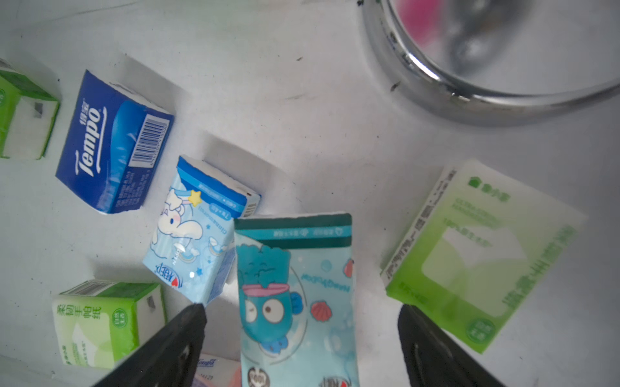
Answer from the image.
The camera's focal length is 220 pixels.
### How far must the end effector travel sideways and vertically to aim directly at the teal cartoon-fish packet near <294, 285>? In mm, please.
3 to the left, 15 up

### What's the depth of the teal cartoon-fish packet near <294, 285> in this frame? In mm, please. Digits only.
91

